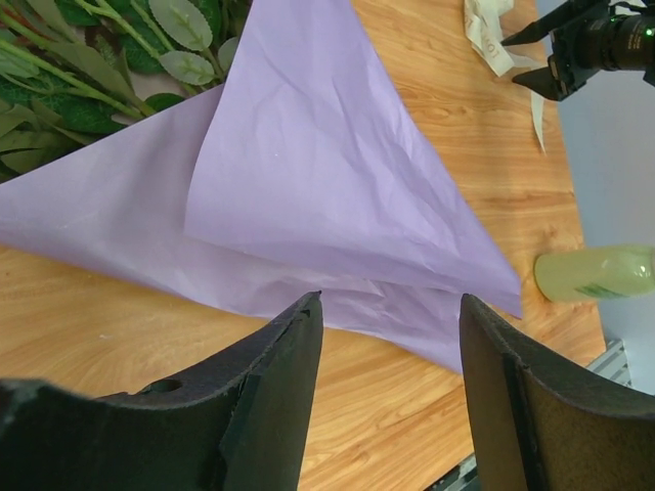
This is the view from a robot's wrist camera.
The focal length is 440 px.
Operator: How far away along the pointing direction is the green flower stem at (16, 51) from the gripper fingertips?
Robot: About 5.0 in
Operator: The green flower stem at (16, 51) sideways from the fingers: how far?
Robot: Left 7.1 in
